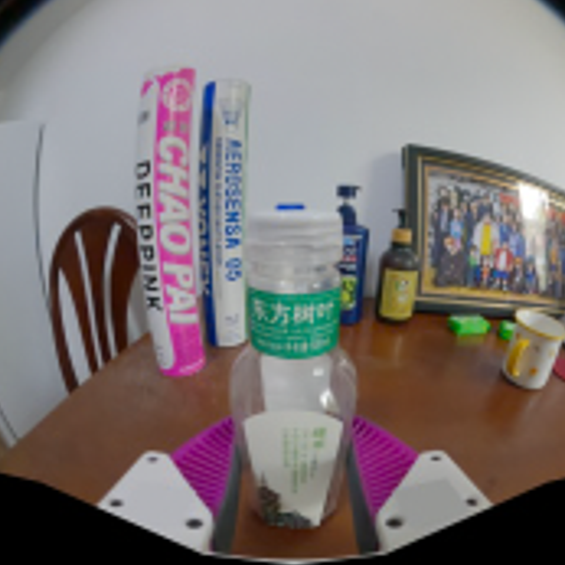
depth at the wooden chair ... 66 centimetres
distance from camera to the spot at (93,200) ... 68 centimetres
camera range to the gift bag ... no gift bag in this image
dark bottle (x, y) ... (403,272)
